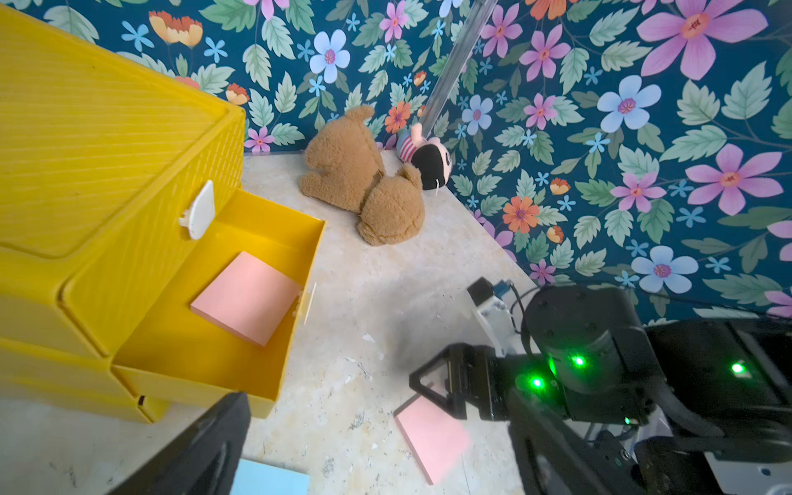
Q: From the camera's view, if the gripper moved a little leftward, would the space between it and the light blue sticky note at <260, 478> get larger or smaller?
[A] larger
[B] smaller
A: [B]
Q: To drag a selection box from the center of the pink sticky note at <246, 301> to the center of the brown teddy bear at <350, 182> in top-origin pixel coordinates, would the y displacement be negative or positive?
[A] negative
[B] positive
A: [A]
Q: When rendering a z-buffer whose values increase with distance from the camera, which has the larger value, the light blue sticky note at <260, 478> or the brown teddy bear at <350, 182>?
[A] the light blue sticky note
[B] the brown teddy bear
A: [B]
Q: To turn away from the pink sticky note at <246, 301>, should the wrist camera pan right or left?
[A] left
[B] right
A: [B]
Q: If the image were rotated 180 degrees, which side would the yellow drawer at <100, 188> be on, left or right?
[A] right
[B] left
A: [A]
